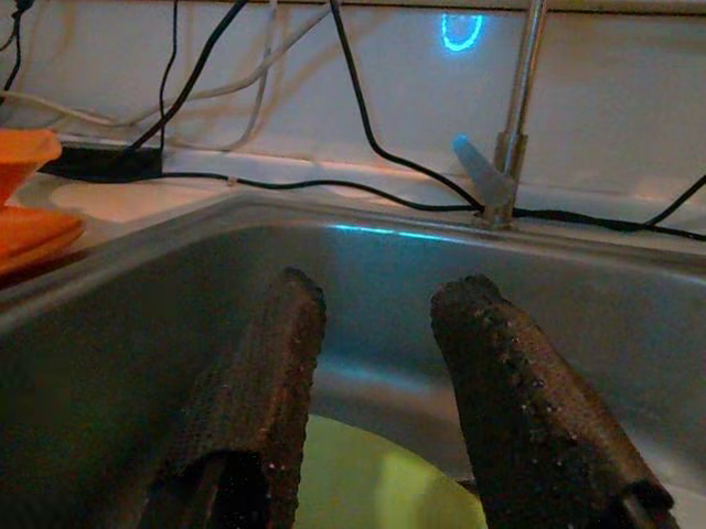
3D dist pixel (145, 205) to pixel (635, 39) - 0.484 m
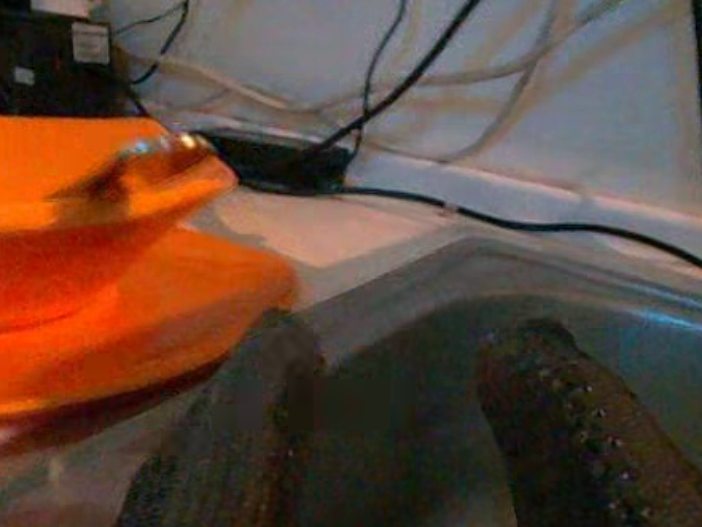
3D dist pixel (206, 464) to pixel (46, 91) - 0.634 m
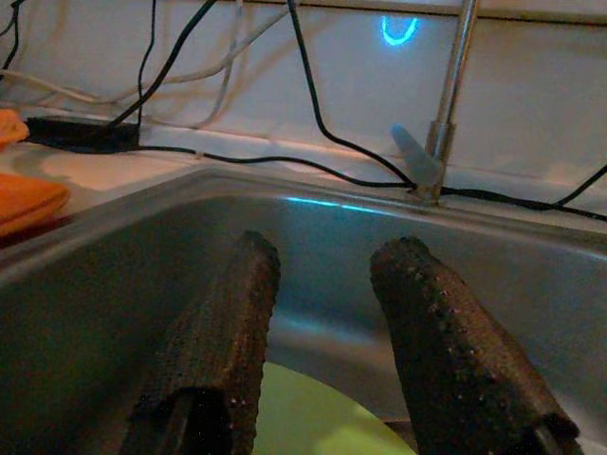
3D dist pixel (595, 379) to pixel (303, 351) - 0.284 m
